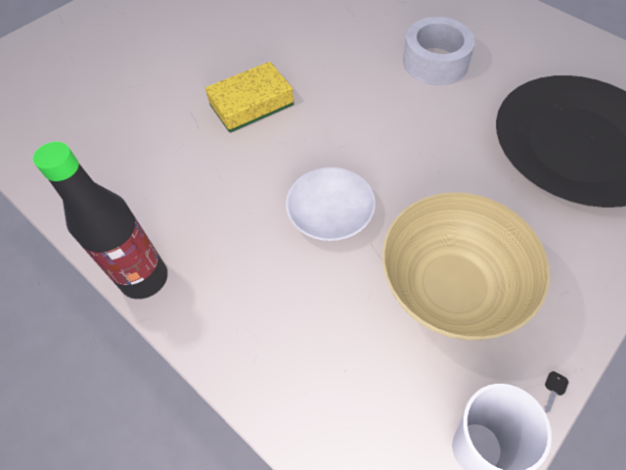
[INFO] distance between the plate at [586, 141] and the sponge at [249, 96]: 505 mm
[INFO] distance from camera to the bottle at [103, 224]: 497 mm
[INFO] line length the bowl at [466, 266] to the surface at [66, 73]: 705 mm
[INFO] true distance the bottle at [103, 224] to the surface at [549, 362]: 500 mm
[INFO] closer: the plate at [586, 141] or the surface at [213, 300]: the surface at [213, 300]
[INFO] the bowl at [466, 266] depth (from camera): 616 mm
